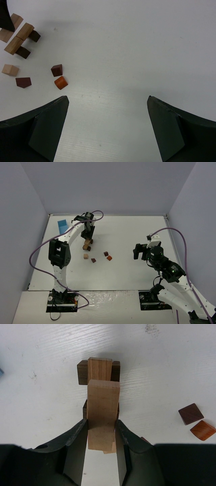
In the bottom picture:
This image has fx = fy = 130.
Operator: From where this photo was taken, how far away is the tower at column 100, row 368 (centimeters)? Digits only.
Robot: 16.5
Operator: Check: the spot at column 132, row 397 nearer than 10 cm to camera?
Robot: no
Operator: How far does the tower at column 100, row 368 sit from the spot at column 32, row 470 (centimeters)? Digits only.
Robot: 14.0
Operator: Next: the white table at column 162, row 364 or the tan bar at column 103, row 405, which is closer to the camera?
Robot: tan bar
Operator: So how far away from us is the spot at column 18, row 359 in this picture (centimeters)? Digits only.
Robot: 21.0
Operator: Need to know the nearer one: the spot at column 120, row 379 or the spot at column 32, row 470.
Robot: spot at column 32, row 470
